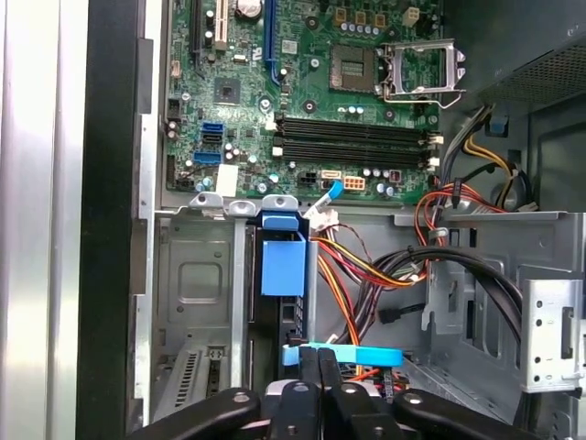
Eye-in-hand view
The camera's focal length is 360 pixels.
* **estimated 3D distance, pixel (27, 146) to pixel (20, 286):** 5 inches
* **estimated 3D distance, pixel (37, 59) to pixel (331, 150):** 10 inches
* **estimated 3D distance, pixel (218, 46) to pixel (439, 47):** 8 inches
